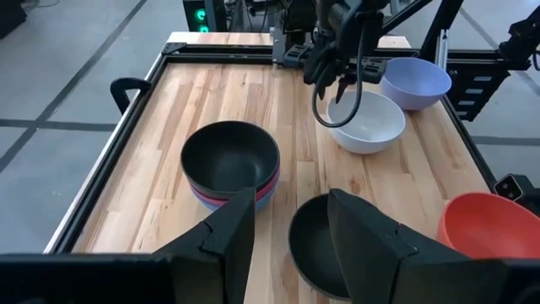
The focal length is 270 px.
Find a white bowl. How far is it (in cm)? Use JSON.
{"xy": [375, 127], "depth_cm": 58.3}
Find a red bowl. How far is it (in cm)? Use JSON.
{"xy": [488, 227], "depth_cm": 42.5}
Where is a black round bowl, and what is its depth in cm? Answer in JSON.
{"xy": [229, 155], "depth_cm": 49.5}
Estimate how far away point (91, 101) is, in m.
2.093
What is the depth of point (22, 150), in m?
1.757
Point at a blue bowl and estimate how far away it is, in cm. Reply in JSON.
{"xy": [263, 202], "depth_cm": 43.1}
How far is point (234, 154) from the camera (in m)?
0.497
